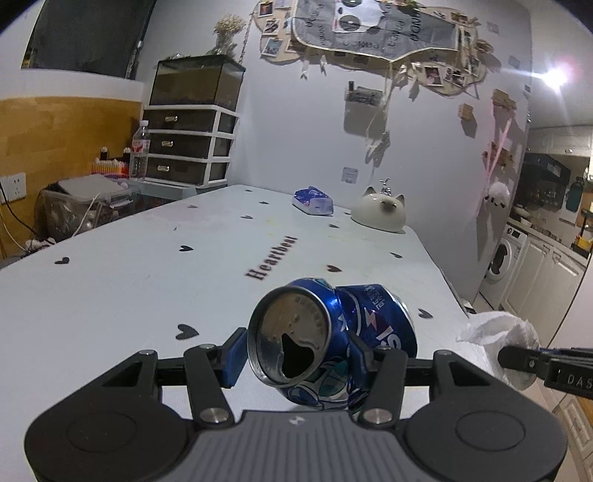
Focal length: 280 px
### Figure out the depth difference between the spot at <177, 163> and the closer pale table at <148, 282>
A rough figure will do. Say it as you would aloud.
Fifty-three centimetres.

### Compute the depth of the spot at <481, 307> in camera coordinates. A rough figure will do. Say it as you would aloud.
Two hundred twenty-seven centimetres.

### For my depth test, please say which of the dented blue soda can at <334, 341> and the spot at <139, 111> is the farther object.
The spot at <139, 111>.

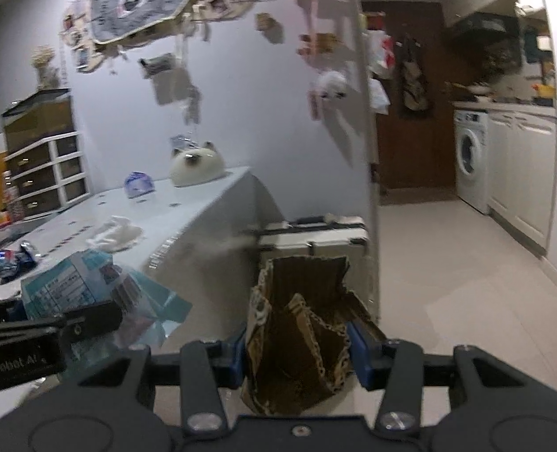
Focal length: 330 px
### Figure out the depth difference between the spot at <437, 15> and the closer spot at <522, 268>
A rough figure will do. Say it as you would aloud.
Ninety-nine centimetres.

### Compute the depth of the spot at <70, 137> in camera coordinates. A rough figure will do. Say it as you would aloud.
One hundred fifteen centimetres.

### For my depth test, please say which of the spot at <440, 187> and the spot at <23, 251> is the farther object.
The spot at <440, 187>.

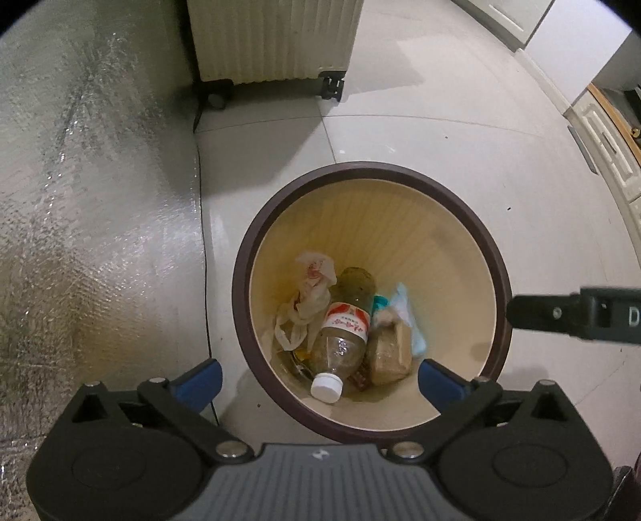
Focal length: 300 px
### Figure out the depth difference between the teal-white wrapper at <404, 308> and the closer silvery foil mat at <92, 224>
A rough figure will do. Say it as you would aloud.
Twenty-one centimetres.

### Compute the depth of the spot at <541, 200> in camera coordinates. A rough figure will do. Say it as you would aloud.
Sixty-three centimetres.

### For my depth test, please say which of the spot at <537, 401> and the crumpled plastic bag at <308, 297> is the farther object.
The crumpled plastic bag at <308, 297>.

